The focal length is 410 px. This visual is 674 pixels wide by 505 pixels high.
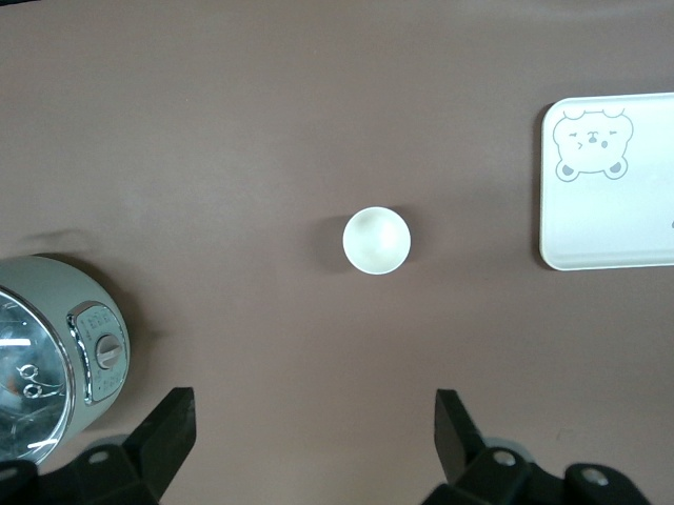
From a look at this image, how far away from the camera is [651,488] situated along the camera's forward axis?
1.956 feet

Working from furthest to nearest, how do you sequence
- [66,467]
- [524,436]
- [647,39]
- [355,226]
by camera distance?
1. [524,436]
2. [647,39]
3. [355,226]
4. [66,467]

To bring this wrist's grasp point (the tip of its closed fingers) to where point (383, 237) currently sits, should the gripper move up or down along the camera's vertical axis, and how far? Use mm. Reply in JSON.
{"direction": "up", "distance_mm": 86}

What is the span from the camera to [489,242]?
0.548 m

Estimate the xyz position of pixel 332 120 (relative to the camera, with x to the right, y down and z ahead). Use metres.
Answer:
(-0.010, -0.177, 0.528)

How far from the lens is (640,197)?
1.751 ft

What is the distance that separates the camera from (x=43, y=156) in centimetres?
54.0

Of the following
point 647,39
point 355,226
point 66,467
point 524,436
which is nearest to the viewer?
point 66,467

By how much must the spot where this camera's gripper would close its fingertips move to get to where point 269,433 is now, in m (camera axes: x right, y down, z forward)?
(-0.094, 0.196, 0.428)

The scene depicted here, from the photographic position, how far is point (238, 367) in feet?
1.898

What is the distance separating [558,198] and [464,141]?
0.145 meters

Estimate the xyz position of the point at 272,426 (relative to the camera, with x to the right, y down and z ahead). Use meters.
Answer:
(-0.099, 0.247, 0.591)

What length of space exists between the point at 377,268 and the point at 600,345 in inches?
13.83

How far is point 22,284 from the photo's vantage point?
1.479 ft

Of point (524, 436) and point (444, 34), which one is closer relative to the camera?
point (444, 34)

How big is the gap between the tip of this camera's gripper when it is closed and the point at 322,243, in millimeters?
396

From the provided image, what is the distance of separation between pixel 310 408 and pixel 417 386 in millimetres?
157

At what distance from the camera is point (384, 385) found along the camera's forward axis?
1.900ft

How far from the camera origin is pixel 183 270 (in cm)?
56.0

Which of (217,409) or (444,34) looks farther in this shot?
(217,409)

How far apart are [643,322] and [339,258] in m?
0.432

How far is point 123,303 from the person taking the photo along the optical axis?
0.568 meters

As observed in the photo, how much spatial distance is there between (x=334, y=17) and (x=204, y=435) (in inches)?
23.66

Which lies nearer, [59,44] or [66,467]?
[66,467]

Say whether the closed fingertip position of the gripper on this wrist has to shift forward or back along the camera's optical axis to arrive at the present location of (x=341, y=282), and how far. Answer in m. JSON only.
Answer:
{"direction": "forward", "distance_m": 0.394}

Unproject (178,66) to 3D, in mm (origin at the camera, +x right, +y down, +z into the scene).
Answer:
(-208, -245, 521)

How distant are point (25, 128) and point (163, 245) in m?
0.234
